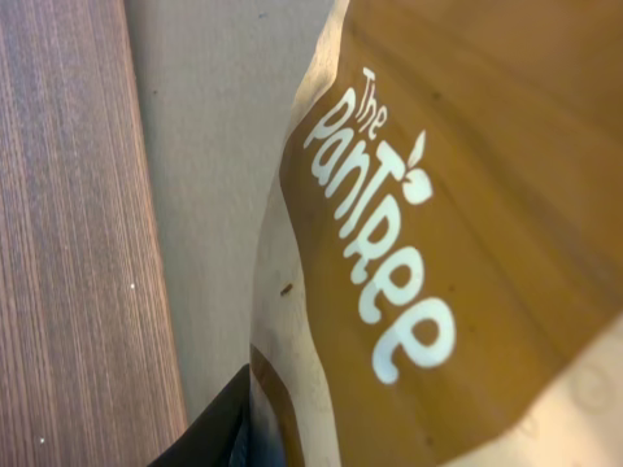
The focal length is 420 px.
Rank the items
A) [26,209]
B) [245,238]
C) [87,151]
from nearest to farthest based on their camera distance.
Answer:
[26,209] < [87,151] < [245,238]

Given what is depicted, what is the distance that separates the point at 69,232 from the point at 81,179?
0.03 metres

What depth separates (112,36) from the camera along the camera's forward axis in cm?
29.7

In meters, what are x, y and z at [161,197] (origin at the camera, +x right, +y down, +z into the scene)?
(-0.106, -0.025, 0.303)

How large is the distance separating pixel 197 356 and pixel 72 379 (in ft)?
0.31

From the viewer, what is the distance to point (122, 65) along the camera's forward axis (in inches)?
11.87

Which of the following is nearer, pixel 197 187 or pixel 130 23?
pixel 197 187

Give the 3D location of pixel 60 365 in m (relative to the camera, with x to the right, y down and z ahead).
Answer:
(-0.114, 0.060, 0.194)

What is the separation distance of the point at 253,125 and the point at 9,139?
14.2 centimetres

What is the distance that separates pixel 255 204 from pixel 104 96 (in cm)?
11.7

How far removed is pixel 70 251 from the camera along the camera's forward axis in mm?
215

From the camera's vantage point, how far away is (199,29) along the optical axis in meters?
0.31

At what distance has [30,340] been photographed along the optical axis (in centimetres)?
18.3

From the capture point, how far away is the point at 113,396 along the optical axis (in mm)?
220

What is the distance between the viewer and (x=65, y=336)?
0.20 meters

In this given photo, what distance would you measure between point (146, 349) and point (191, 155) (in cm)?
13.5

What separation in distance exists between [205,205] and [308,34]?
13.9 centimetres

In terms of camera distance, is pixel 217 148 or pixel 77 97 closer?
pixel 77 97

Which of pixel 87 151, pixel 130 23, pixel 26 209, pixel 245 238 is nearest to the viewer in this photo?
pixel 26 209

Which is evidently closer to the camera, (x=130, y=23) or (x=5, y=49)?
(x=5, y=49)

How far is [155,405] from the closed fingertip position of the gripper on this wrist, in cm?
19.2

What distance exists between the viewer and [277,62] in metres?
0.29

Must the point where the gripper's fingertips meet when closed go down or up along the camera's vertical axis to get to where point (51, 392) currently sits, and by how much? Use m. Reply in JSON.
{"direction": "down", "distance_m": 0.035}

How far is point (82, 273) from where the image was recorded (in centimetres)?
22.0

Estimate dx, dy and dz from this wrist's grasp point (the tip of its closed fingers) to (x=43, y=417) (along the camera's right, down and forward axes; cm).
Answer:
(-11.6, 4.2, 8.5)

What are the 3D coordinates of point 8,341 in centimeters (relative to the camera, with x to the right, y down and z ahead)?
(-12.2, 4.4, 17.3)
